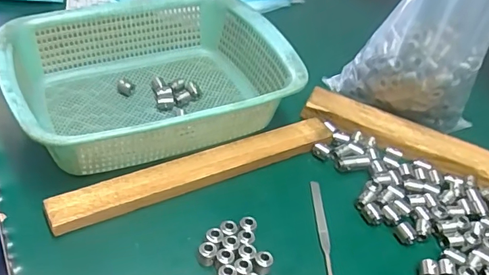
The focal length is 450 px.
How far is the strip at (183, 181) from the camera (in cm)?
45.3
